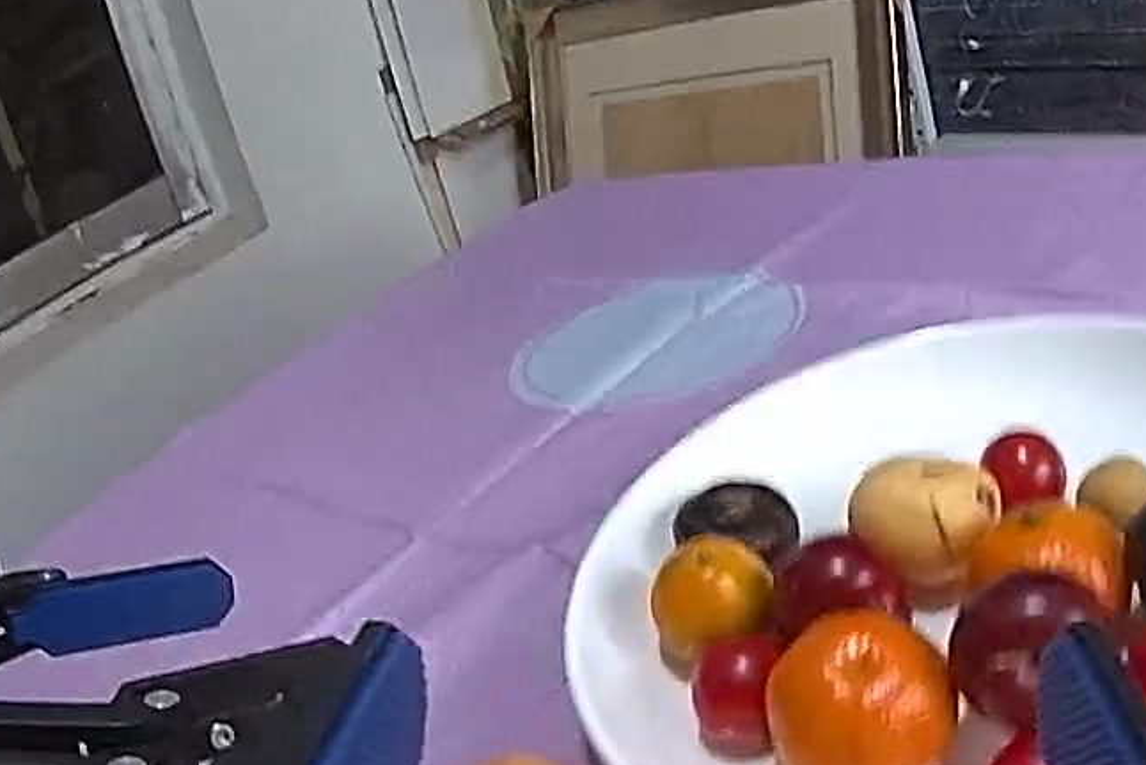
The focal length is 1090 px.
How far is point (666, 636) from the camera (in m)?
0.320
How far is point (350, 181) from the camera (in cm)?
156.3
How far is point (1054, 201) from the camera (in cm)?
62.0
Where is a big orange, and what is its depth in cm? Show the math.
Pixel: (857, 700)
Opposite edges: (767, 710), (957, 710)
Span in pixels = 957 - 767 = 190 px
Real span ≈ 4.7 cm
Distance from the camera = focal length * real span / span in pixels = 1090 * 4.7 / 190 = 27.0 cm
